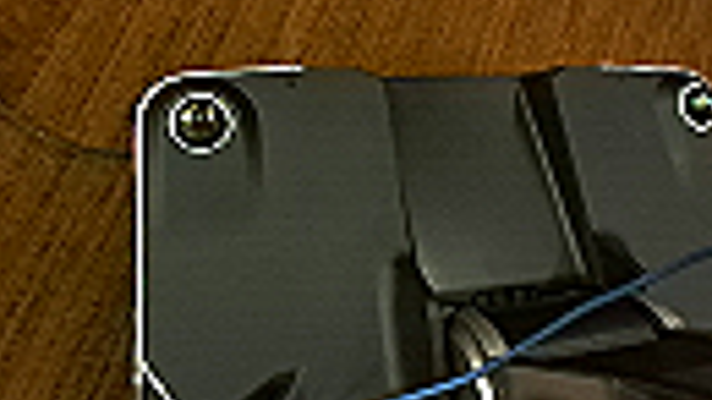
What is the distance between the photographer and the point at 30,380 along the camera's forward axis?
2.099ft

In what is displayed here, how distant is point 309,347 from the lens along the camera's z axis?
1.325ft

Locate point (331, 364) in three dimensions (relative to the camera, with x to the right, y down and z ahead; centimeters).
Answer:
(-1.9, 13.0, 40.1)

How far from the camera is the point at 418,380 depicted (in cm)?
40.1

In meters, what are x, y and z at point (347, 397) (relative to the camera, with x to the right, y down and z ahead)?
(-0.006, 0.154, 0.394)

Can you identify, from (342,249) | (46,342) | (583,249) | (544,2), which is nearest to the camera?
(342,249)

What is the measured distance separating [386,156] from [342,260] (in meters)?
0.105

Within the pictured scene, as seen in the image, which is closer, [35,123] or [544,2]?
[35,123]

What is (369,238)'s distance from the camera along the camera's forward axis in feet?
1.426

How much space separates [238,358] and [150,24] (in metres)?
0.531

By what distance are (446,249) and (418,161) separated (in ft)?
0.303

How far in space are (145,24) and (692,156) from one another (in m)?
0.728

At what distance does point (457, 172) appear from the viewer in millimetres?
508

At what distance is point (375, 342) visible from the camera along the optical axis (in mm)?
408

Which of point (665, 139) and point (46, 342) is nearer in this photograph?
point (665, 139)

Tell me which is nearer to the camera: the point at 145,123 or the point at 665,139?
the point at 145,123

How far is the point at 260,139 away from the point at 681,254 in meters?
0.449

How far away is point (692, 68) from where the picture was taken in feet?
3.054

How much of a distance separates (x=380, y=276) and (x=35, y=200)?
50.0 centimetres

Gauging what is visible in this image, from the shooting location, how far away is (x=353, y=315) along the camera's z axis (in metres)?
0.414

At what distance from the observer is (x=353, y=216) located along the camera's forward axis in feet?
1.437

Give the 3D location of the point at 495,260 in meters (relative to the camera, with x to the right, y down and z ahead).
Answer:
(0.137, 0.059, 0.486)

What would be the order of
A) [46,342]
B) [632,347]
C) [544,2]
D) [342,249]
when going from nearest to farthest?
[632,347] < [342,249] < [46,342] < [544,2]
